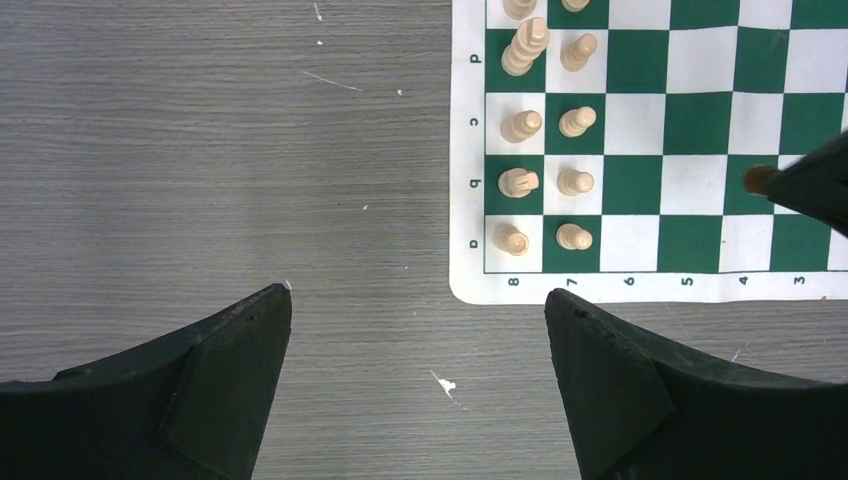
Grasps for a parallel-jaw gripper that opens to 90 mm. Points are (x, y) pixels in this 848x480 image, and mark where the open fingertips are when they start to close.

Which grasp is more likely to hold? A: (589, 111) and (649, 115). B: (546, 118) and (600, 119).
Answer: B

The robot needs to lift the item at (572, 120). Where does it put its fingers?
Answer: [[560, 95], [582, 153]]

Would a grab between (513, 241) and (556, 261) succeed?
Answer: No

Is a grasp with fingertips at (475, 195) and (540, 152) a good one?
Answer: No

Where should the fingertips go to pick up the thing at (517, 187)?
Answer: [[491, 171], [534, 193]]

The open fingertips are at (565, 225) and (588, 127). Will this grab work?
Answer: No

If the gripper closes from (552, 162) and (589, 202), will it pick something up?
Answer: Yes

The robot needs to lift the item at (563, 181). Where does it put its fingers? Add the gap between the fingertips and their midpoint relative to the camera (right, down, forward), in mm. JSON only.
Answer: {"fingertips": [[570, 151], [570, 213]], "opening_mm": 37, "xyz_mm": [89, -36, 261]}

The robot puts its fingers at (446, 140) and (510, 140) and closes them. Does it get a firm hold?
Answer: No

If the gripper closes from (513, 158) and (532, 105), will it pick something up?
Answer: Yes

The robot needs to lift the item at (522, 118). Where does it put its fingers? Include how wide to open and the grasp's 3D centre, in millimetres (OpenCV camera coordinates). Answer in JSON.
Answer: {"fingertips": [[499, 103], [530, 157]], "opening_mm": 36, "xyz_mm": [53, -66, 251]}

